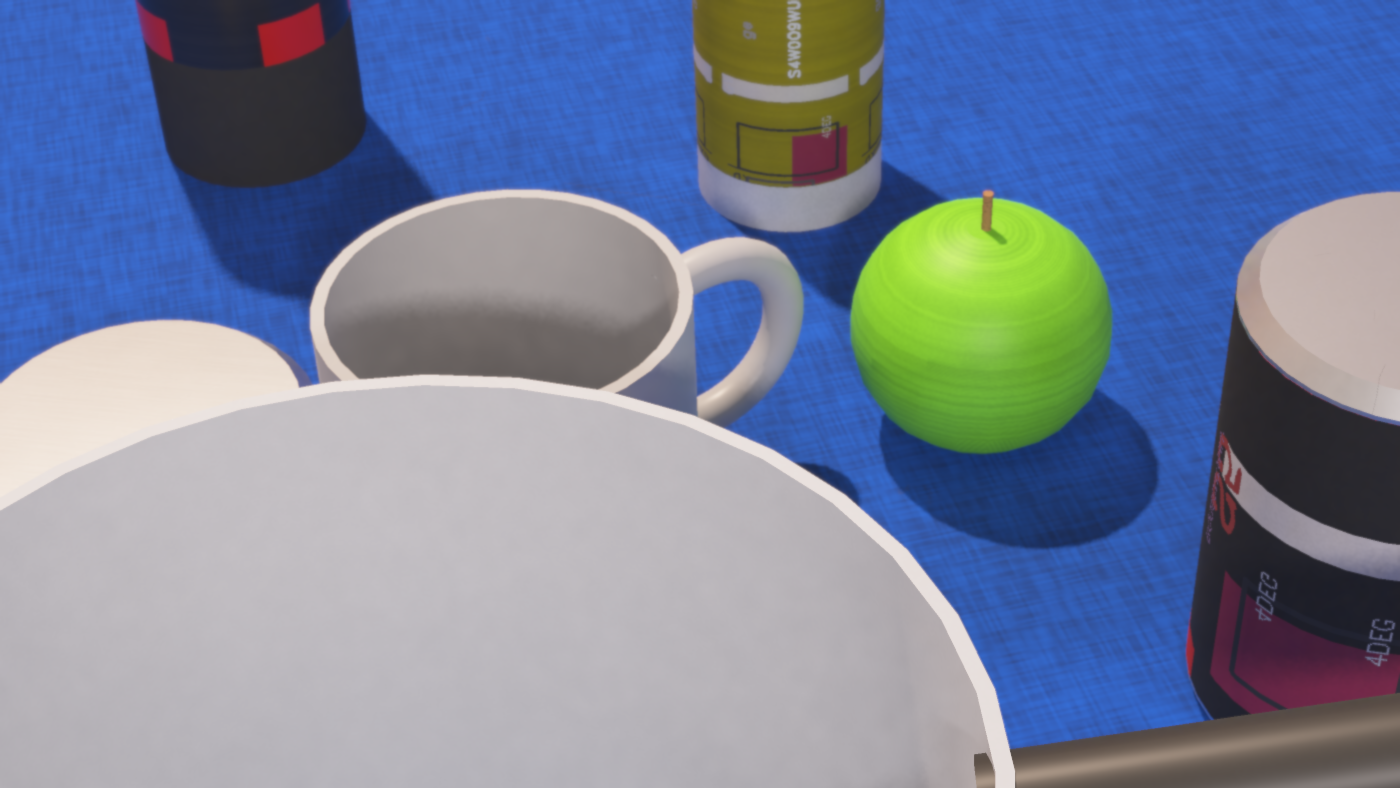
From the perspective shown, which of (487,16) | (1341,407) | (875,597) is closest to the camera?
(875,597)

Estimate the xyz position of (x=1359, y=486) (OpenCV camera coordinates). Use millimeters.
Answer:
(125, 18, 462)

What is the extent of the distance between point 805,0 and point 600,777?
0.226 m

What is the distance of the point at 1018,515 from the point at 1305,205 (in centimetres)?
15.6

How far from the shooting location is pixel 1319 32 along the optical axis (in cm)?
75.3

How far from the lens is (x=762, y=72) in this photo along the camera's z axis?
2.127 ft

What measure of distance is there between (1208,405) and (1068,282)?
67mm

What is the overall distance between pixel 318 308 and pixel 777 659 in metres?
0.142

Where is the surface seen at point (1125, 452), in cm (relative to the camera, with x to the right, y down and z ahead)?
(10.6, 1.5, 60.5)

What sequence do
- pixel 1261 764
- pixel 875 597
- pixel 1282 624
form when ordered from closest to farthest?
pixel 1261 764 < pixel 875 597 < pixel 1282 624

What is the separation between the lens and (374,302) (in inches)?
22.18

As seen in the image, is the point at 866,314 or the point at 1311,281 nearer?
the point at 1311,281

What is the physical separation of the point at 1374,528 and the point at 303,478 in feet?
0.672

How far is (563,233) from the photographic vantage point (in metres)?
0.570

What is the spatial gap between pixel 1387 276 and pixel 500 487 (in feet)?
0.584

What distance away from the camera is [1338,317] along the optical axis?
18.38 inches

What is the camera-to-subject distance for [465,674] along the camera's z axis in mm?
498

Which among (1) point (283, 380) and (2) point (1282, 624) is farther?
(1) point (283, 380)

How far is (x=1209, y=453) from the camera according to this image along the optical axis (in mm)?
604

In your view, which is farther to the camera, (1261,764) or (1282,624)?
(1282,624)

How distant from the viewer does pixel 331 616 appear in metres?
0.483

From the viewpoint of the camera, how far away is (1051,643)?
0.555m

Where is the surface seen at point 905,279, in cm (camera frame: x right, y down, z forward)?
(4.9, -2.7, 57.6)
